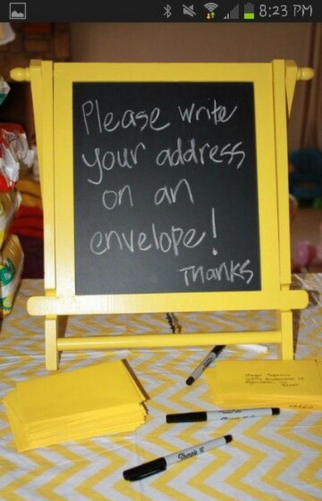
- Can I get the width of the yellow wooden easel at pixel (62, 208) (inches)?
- 15.1 inches.
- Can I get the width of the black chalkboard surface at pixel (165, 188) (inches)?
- 9.6 inches.
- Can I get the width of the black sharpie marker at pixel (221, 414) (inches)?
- 0.4 inches.
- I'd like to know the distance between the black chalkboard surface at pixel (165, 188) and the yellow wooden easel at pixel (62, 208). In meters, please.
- 0.139 meters.
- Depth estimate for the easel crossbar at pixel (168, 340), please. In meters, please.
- 1.220 meters.
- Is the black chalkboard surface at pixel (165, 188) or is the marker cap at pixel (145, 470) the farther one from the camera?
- The black chalkboard surface.
